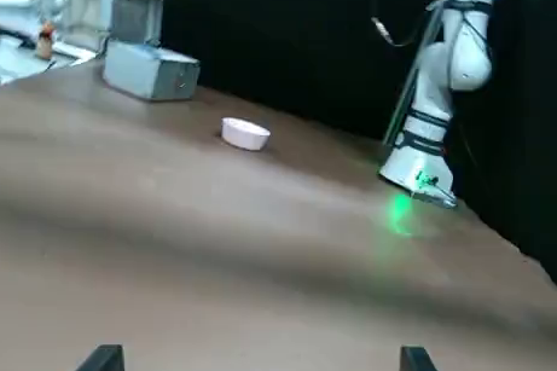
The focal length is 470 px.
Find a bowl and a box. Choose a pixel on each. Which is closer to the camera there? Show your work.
Bowl: pixel (244, 134), depth ≈ 111.4 cm
Box: pixel (156, 74), depth ≈ 124.0 cm
Depths: 111.4 < 124.0
Closer to the camera: bowl
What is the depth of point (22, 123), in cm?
79.7
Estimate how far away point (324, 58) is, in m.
1.84
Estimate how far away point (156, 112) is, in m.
1.18
